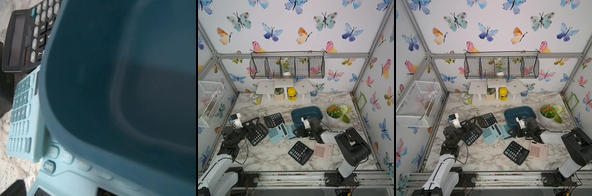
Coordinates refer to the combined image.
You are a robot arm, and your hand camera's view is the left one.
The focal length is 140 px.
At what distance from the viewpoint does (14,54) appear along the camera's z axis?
22.5 cm

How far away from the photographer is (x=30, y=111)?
154 millimetres

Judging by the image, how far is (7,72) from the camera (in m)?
0.22

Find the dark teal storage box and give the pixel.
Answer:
(172, 79)

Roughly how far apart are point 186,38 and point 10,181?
0.29m

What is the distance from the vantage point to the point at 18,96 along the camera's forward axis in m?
0.19

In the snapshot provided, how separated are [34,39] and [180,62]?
195mm

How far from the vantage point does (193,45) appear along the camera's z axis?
11.3 cm

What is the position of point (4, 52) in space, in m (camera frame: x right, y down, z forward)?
(-0.154, -0.069, 0.232)

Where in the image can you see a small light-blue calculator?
(83,194)

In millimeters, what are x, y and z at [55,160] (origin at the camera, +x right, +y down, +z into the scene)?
(-38, 53, 124)

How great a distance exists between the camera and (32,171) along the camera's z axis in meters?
0.20

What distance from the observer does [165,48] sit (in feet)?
0.41

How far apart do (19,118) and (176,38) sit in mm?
178

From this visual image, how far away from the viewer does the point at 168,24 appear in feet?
0.42
